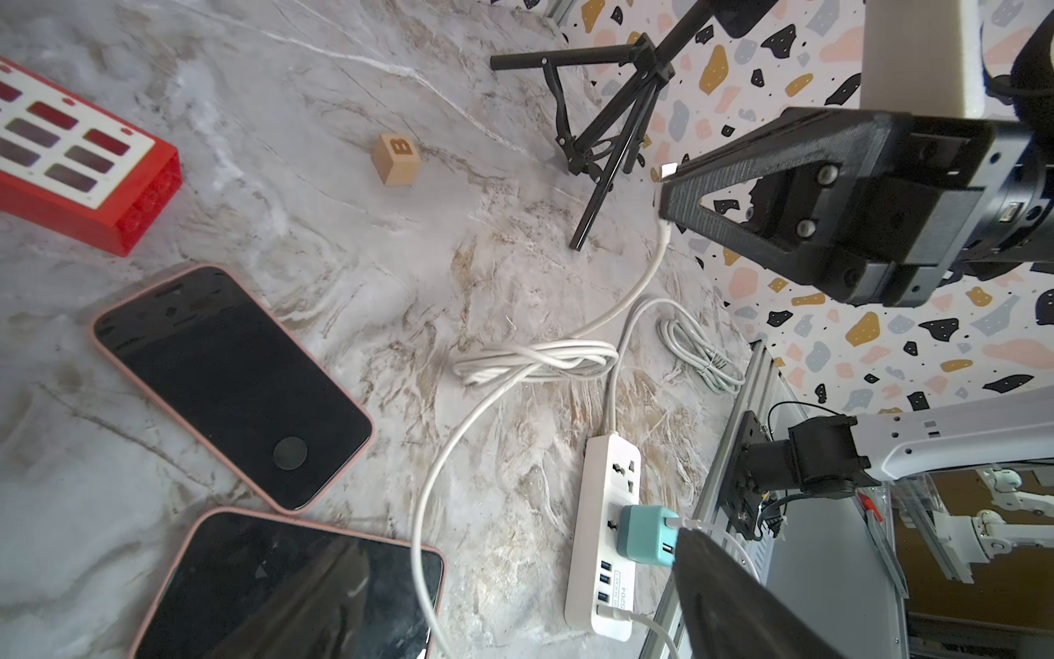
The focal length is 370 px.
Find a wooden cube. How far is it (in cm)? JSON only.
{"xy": [397, 161], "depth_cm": 32.7}
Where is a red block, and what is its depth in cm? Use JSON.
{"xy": [89, 174], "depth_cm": 19.8}
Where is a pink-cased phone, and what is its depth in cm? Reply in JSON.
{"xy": [151, 394], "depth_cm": 20.2}
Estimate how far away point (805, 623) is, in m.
0.528
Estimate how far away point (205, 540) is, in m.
0.194
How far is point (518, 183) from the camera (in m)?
0.463
